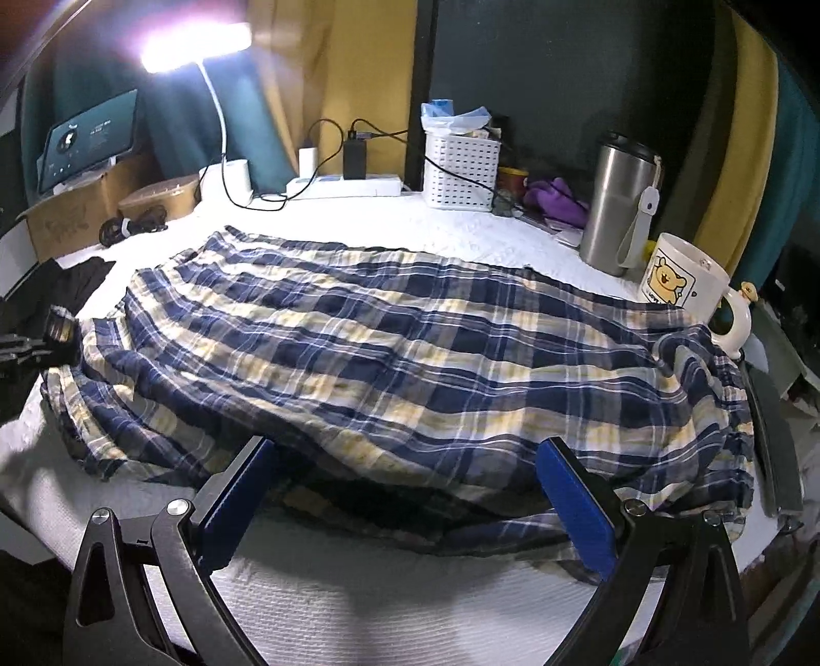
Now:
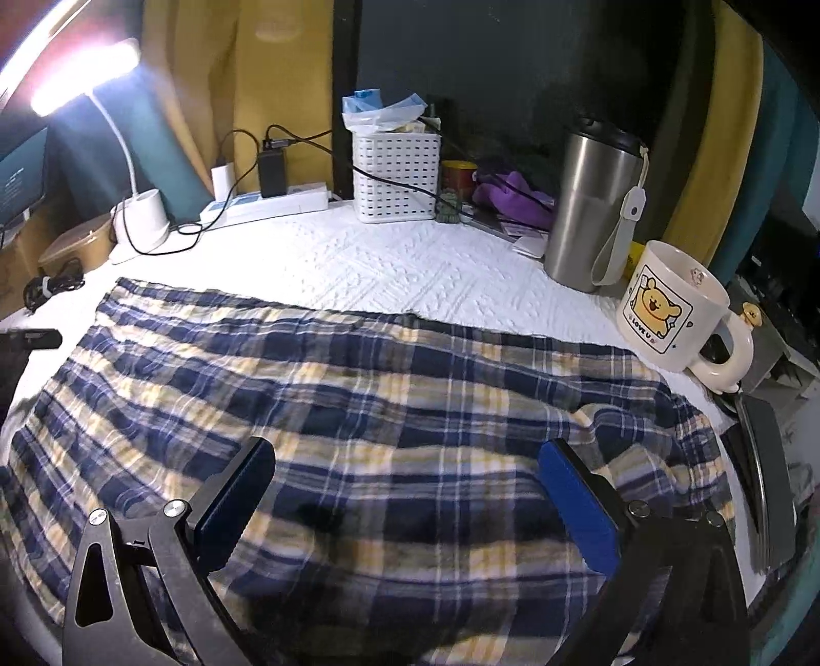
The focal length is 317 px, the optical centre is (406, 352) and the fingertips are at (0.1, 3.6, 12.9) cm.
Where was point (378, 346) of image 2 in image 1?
[447, 283]
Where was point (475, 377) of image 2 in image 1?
[515, 300]
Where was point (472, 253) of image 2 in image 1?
[522, 237]
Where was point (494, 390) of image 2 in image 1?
[530, 313]
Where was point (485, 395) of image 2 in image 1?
[523, 316]
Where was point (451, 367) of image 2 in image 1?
[498, 291]
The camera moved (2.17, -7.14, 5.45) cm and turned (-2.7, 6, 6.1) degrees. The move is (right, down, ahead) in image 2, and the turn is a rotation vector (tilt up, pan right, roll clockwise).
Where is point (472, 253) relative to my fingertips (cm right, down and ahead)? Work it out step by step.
Same point in image 1: (522, 237)
Lens distortion: too large to triangulate
Depth by eye: about 31.4 cm
Right of the camera: about 7.0 cm
Down from the camera: about -10.4 cm
Offset = (right, down, depth) - fingertips = (7.0, -10.4, 31.4) - (0.1, 3.6, 12.9) = (6.9, -14.0, 18.5) cm
If I closed now, would that point be between the fingertips? no
